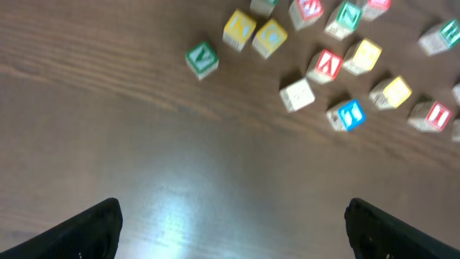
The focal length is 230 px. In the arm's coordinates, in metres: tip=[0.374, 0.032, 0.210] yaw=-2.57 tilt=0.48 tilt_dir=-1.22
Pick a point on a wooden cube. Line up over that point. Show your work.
Wooden cube: pixel (430, 115)
Where the gripper would land: (212, 156)
Gap right in the image ≈ 0.289 m
Gap up in the image ≈ 0.059 m
Image right, in the arm's axes = (cos(yaw), sin(yaw)) = (cos(-2.57), sin(-2.57)) = (-0.841, -0.541)
Image up, in the arm's axes = (-sin(yaw), cos(yaw)) = (0.541, -0.841)
Move = gap right · image right + gap up · image up = 0.289 · (-0.841, -0.541) + 0.059 · (0.541, -0.841) = (-0.211, -0.206) m
New position = tip + move = (0.374, 0.032) + (-0.211, -0.206) = (0.163, -0.174) m
Distance to move = √((-0.211)² + (-0.206)²) = 0.295 m
Lined up before moving (within 0.02 m)? 0.295 ≥ 0.02, so no
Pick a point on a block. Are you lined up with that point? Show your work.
Block: pixel (240, 27)
Where the gripper would land: (212, 156)
Gap right in the image ≈ 0.030 m
Gap up in the image ≈ 0.160 m
Image right, in the arm's axes = (cos(yaw), sin(yaw)) = (cos(-2.57), sin(-2.57)) = (-0.841, -0.541)
Image up, in the arm's axes = (-sin(yaw), cos(yaw)) = (0.541, -0.841)
Move = gap right · image right + gap up · image up = 0.030 · (-0.841, -0.541) + 0.160 · (0.541, -0.841) = (0.061, -0.151) m
New position = tip + move = (0.374, 0.032) + (0.061, -0.151) = (0.435, -0.119) m
Distance to move = √(0.061² + (-0.151)²) = 0.163 m
Lined up (within 0.02 m)? 0.163 ≥ 0.02, so no
